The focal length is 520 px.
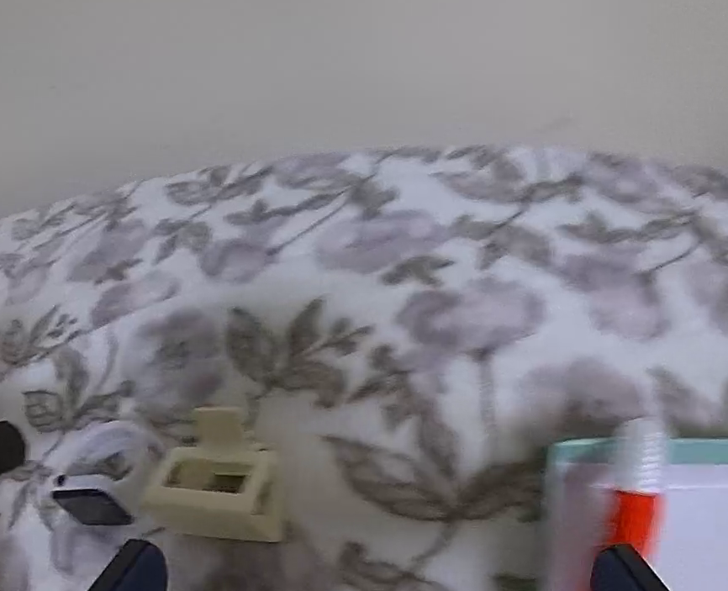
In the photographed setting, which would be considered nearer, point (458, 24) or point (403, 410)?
point (403, 410)

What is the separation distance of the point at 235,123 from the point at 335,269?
7.04 inches

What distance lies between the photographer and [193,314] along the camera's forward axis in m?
0.280

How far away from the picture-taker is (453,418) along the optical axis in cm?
20.8

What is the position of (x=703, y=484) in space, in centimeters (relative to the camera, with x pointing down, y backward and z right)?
(6.8, -16.0, 13.3)

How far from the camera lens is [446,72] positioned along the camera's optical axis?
326mm

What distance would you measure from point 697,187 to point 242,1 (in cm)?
32.5

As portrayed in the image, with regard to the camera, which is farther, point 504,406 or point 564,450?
point 504,406

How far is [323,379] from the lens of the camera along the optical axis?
234 millimetres

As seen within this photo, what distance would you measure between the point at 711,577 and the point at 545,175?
246mm

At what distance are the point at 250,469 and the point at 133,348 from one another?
12.7 centimetres

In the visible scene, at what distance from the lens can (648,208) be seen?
0.900 ft

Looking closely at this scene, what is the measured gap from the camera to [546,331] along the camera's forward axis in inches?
9.00

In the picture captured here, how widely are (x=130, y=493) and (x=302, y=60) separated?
0.294 meters

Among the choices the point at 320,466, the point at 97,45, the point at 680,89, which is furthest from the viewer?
the point at 97,45

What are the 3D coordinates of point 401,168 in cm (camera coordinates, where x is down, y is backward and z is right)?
(-8.5, -33.9, 2.4)

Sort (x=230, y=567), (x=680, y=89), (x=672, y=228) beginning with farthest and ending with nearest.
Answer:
(x=680, y=89)
(x=672, y=228)
(x=230, y=567)

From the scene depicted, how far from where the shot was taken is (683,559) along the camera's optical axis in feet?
0.474

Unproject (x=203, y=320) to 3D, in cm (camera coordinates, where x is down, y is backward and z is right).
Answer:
(1.2, -27.5, -8.8)

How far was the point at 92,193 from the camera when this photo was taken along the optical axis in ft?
1.402

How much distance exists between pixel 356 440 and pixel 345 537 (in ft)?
0.138

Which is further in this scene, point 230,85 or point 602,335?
point 230,85

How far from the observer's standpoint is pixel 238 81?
357 mm
